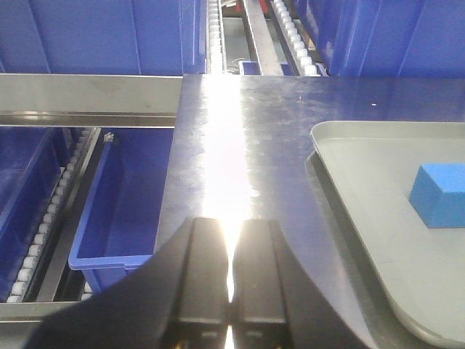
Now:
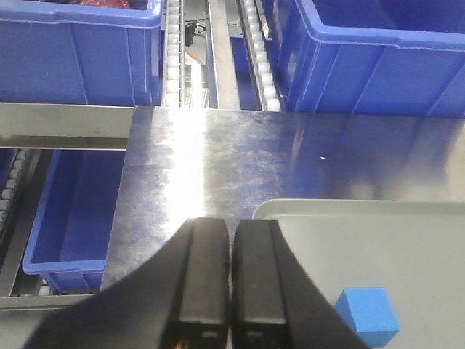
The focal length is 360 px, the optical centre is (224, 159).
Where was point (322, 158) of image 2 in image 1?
[374, 104]
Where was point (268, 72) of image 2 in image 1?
[308, 55]
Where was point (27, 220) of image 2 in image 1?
[72, 232]
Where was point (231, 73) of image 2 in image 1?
[273, 51]
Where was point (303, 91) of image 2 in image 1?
[347, 53]
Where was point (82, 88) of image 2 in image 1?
[136, 58]
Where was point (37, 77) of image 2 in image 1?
[96, 47]
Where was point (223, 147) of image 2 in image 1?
[271, 98]
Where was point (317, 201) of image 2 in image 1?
[375, 123]
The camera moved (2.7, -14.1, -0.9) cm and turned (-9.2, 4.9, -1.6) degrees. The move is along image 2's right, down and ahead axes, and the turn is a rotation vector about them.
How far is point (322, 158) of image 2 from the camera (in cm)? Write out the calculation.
Same point in image 1: (374, 104)
Lens distortion: small
Corrected for the turn = (374, 104) rotated by (9.2, -4.9, 1.6) degrees = (346, 49)
Disparity in y = 49 − 158 = -109 px
Pixels from centre = 49 − 159 = -110 px
Depth = (focal length × move down − pixels from centre × move ahead) / disparity = (360 × (-14.1) − (-110) × (-0.9)) / (-109) = (-5076 − 99) / (-109) = -5175 / (-109) = 47.5 cm
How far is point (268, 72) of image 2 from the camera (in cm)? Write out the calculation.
Same point in image 1: (308, 55)
Lens distortion: small
Corrected for the turn = (308, 55) rotated by (9.2, -4.9, 1.6) degrees = (284, -7)
Disparity in y = -7 − 72 = -79 px
Pixels from centre = -7 − 159 = -166 px
Depth = (focal length × move down − pixels from centre × move ahead) / disparity = (360 × (-14.1) − (-166) × (-0.9)) / (-79) = (-5076 − 149.4) / (-79) = -5225.4 / (-79) = 66.1 cm
